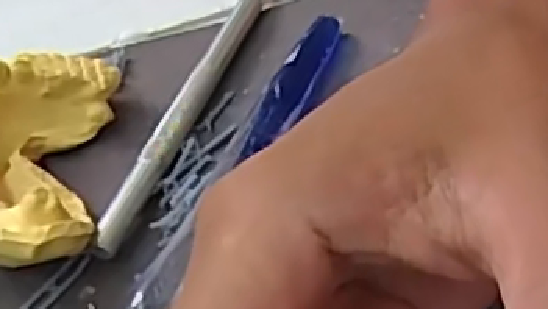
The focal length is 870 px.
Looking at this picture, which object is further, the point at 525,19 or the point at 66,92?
the point at 66,92

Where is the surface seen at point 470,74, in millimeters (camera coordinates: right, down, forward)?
(38, -16, 168)

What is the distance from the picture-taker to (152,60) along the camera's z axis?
0.279 m

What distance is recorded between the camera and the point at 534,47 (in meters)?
0.170

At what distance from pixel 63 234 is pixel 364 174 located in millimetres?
91

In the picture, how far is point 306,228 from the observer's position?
14.9 centimetres

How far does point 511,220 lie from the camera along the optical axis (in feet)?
0.452

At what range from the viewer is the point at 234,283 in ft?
0.477

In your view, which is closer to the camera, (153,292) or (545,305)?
(545,305)

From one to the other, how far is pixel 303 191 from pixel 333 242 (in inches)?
0.40

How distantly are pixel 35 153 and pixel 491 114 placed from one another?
0.144 meters

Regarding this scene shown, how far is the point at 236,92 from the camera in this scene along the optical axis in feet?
0.866

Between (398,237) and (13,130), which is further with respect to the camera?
(13,130)

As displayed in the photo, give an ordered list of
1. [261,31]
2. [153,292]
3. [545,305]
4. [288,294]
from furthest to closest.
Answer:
1. [261,31]
2. [153,292]
3. [288,294]
4. [545,305]

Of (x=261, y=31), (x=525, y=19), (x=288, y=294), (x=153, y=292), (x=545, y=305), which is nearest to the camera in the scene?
(x=545, y=305)

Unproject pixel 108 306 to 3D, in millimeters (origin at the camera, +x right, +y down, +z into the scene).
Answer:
(-41, 38, 226)

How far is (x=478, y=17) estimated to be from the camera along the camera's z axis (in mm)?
190

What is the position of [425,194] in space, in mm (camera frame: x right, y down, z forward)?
(27, 7, 152)

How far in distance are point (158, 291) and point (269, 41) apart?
0.311ft

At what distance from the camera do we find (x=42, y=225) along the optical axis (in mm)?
214

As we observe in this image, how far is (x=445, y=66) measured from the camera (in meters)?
0.173
